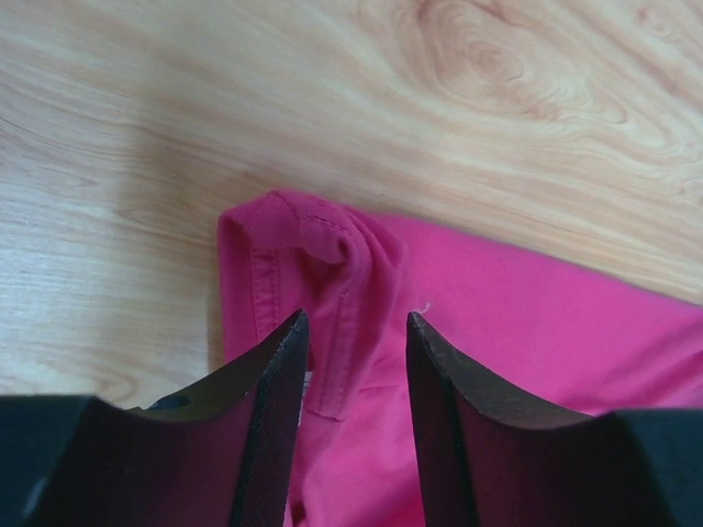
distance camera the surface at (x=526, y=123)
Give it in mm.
roughly 210 mm

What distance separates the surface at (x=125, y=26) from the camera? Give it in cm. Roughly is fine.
roughly 13 cm

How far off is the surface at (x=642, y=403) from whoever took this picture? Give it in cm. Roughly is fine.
roughly 31 cm

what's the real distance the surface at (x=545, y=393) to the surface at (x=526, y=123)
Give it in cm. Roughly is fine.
roughly 16 cm

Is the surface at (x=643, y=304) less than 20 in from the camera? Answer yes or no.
yes

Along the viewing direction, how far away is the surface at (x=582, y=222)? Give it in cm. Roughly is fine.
roughly 25 cm

